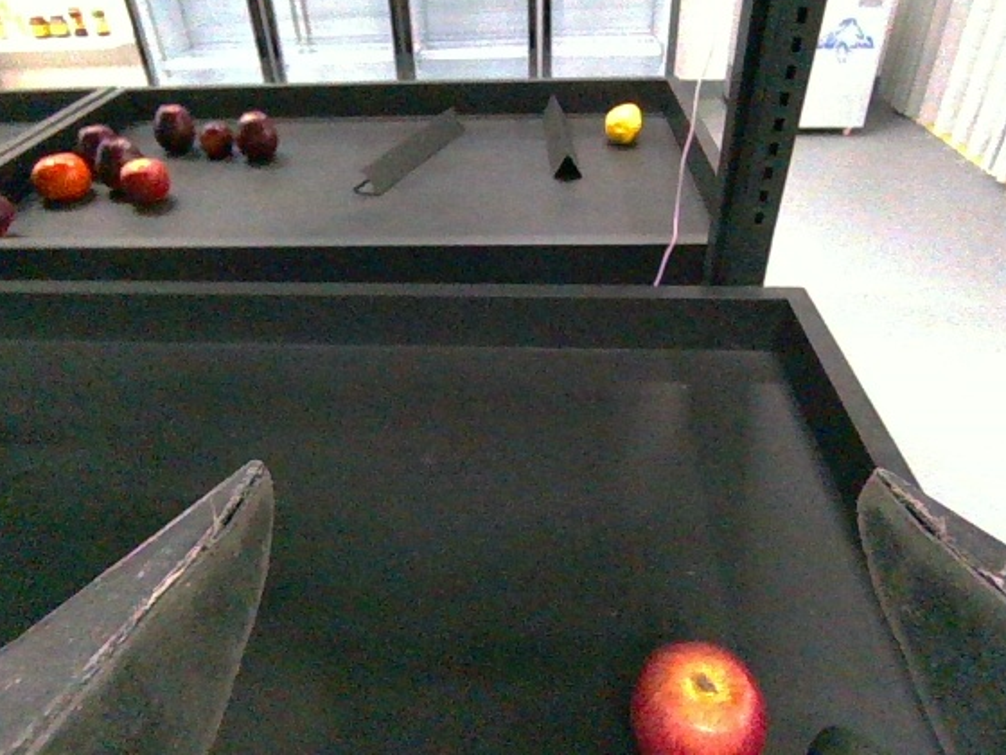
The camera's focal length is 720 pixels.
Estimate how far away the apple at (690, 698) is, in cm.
42.4
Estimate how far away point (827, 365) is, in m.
0.68
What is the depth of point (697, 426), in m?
0.71
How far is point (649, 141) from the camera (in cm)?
137.5
